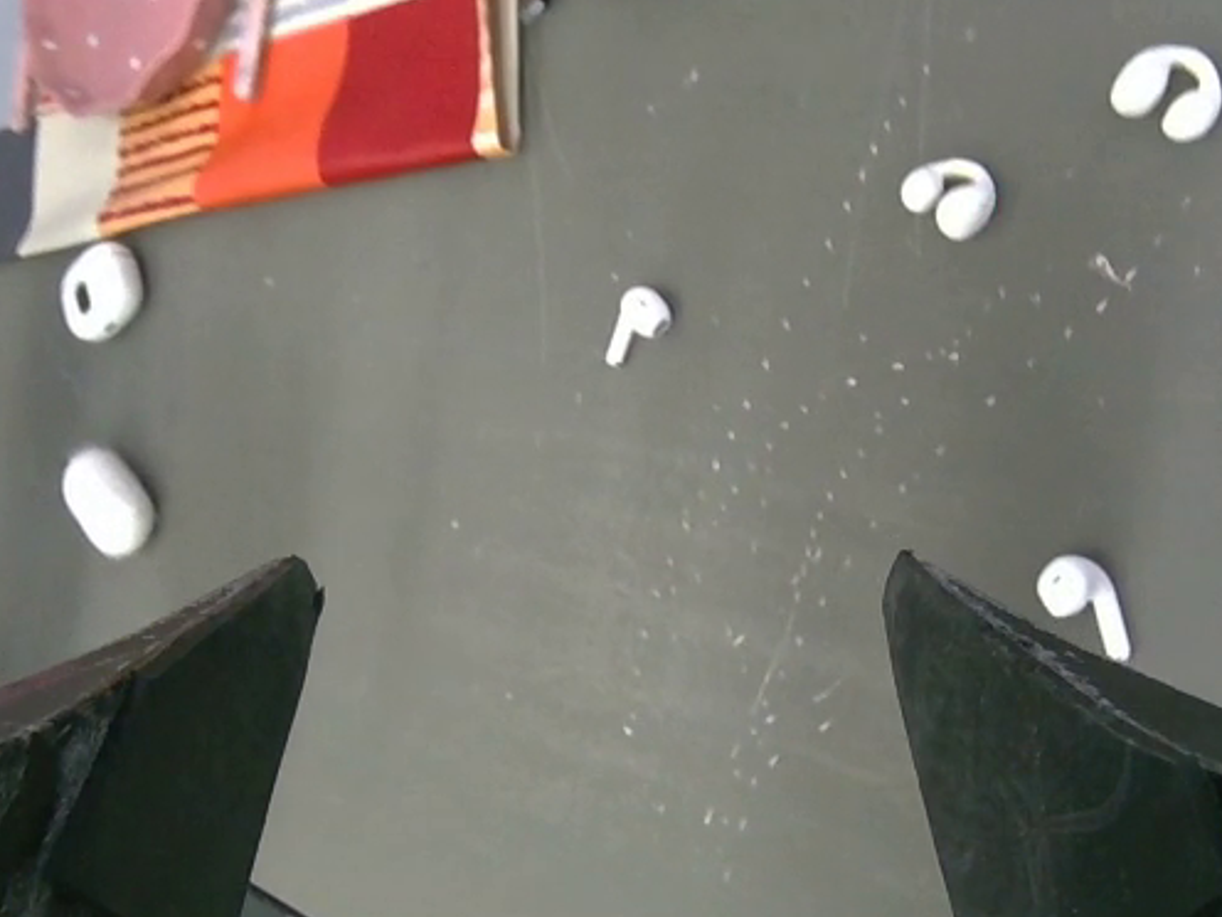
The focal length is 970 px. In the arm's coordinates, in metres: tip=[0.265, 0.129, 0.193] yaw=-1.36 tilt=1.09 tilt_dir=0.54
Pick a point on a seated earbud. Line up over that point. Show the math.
Seated earbud: pixel (964, 205)
Spot straight below the gripper: (909, 574)
Offset right in the image ≈ 0.024 m
Offset up in the image ≈ 0.110 m
Image right, in the arm's axes = (cos(yaw), sin(yaw)) = (cos(-1.36), sin(-1.36)) = (0.209, -0.978)
Image up, in the arm's axes = (-sin(yaw), cos(yaw)) = (0.978, 0.209)
Move = offset right × image right + offset up × image up = 0.024 × (0.209, -0.978) + 0.110 × (0.978, 0.209) = (0.113, 0.000) m
Target = tip + move = (0.265, 0.129) + (0.113, 0.000) = (0.378, 0.129) m
Length of the move = √(0.113² + 0.000²) = 0.113 m
Lined up before the move (within 0.02 m)? 0.113 ≥ 0.02, so no
